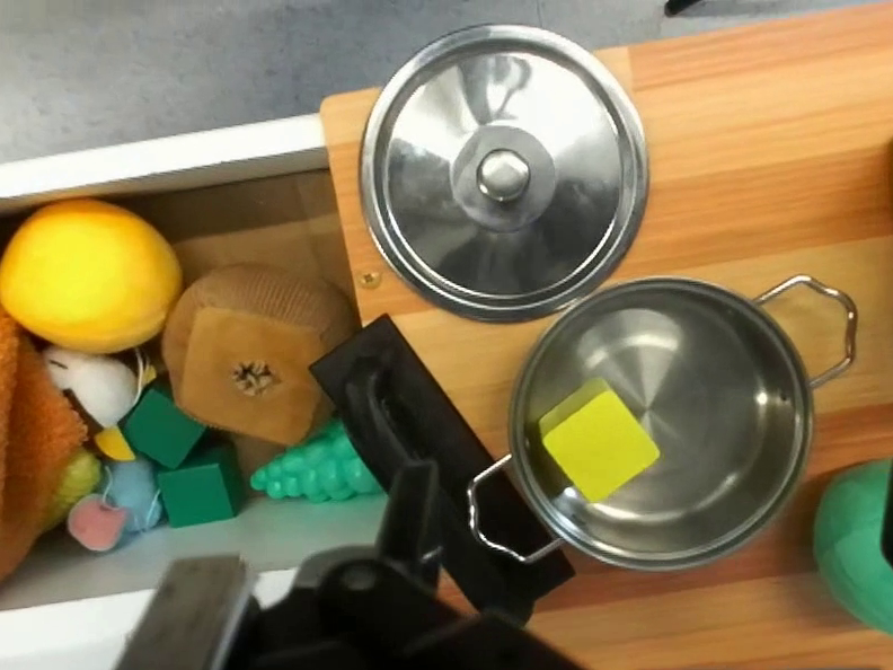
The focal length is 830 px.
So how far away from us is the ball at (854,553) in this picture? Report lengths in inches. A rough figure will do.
Roughly 12in.
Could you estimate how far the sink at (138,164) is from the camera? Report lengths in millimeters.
Roughly 302mm.
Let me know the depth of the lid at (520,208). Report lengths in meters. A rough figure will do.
Roughly 0.30m.
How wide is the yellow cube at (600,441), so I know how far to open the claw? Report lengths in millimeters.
Roughly 33mm.
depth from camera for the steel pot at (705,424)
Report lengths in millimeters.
Roughly 317mm.
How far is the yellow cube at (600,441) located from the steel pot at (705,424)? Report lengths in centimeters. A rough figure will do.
Roughly 5cm.
